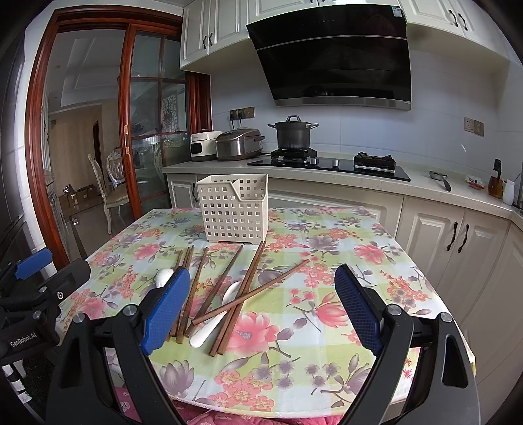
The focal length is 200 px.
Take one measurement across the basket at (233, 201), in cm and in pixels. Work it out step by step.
True span: about 16.2 cm
Edges: (232, 174), (232, 241)
Apparent span = 241 - 174 = 67 px
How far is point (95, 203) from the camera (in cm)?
348.7
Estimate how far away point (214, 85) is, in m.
1.55
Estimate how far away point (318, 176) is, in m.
0.78
